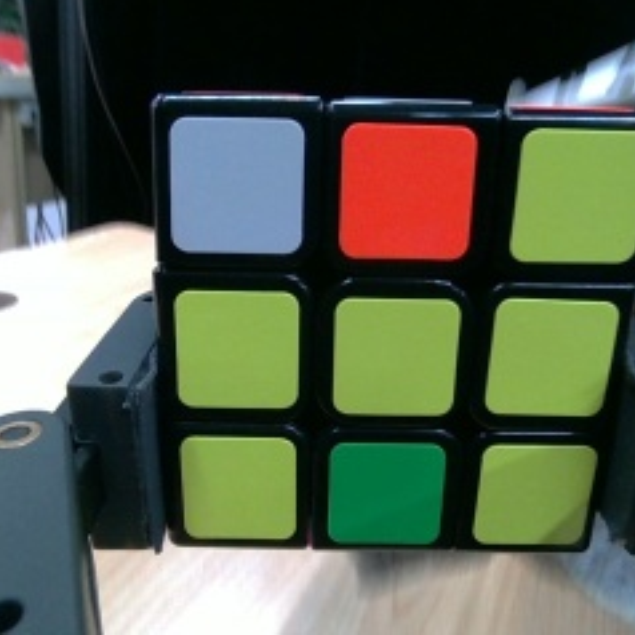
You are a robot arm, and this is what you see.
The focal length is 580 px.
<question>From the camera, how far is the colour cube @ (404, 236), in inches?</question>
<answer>2.9 in</answer>
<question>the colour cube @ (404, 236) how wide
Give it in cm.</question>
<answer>6.3 cm</answer>
